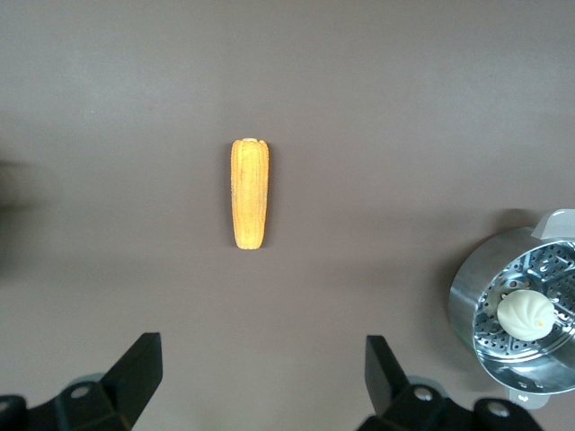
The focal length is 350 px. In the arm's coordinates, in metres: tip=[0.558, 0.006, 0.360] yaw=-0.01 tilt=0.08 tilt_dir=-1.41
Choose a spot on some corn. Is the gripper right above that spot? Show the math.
Corn: at (250, 153)
Where the gripper would land: (276, 210)
Gap right in the image ≈ -0.032 m
Gap up in the image ≈ 0.086 m
Image right, in the arm's axes = (cos(yaw), sin(yaw)) = (cos(-0.01), sin(-0.01)) = (1.000, -0.010)
Image up, in the arm's axes = (-sin(yaw), cos(yaw)) = (0.010, 1.000)
Move = gap right × image right + gap up × image up = -0.032 × (1.000, -0.010) + 0.086 × (0.010, 1.000) = (-0.031, 0.086) m
New position = tip + move = (0.558, 0.006) + (-0.031, 0.086) = (0.527, 0.092) m
Distance to move = √((-0.031)² + 0.086²) = 0.091 m
Lined up (within 0.02 m)? 0.091 ≥ 0.02, so no
